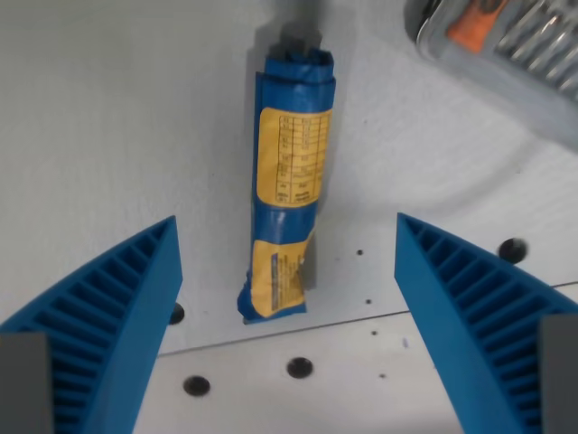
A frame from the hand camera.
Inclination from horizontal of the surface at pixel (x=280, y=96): 24 deg
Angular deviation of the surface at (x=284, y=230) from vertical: 84 deg
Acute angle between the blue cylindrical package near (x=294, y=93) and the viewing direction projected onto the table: 8 deg
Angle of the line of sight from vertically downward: 27 deg
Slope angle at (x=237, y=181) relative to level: 0 deg
